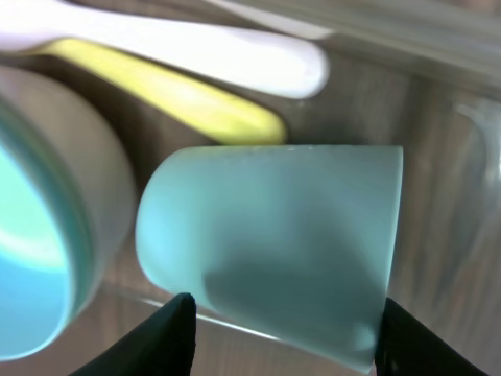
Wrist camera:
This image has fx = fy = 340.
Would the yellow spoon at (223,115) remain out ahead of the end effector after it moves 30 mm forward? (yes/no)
yes
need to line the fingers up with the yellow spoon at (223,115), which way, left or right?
left
